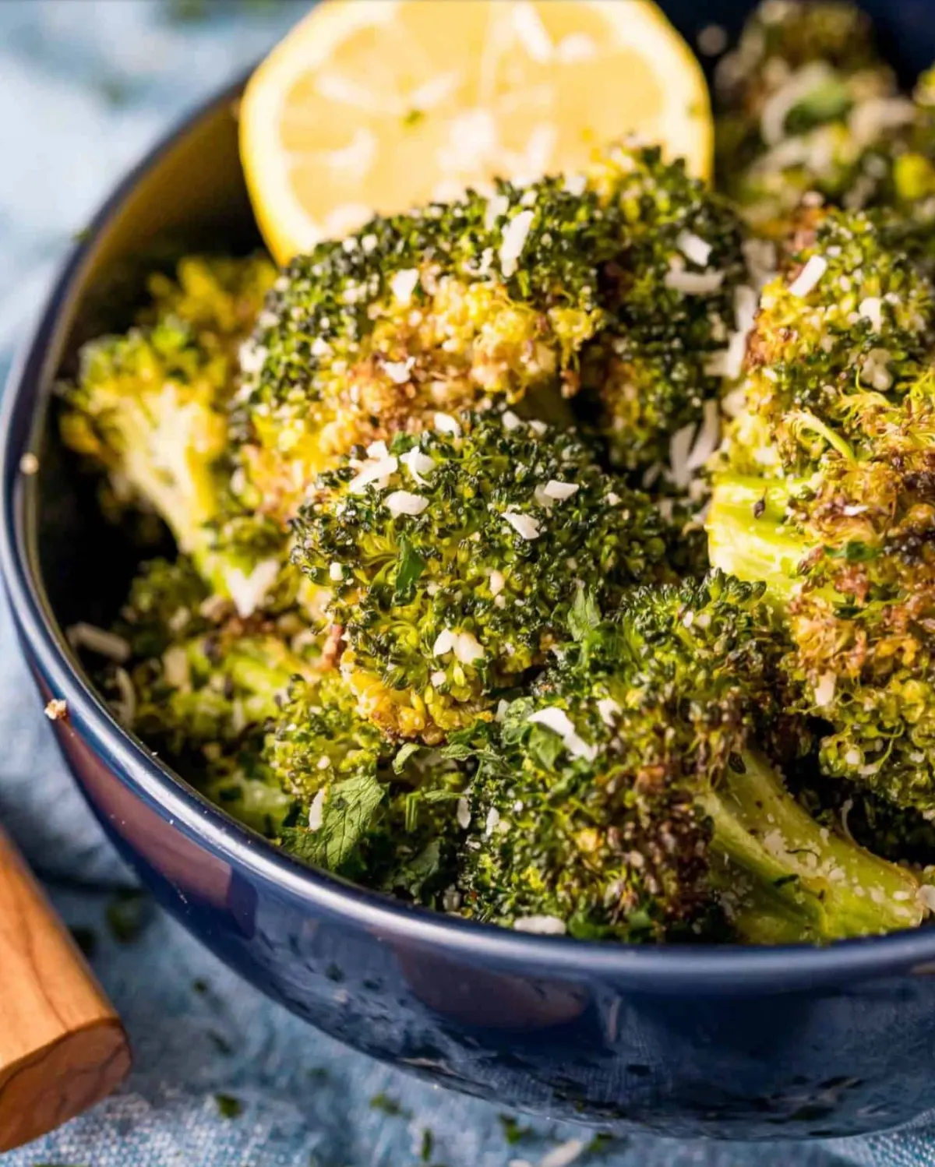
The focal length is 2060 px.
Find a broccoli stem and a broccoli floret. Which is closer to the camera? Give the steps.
Broccoli stem: pixel (797, 869), depth ≈ 22.7 cm
Broccoli floret: pixel (497, 319), depth ≈ 25.0 cm
Comparison: 22.7 < 25.0
Answer: broccoli stem
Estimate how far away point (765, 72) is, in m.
0.342
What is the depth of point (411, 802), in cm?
23.7
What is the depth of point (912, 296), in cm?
25.1
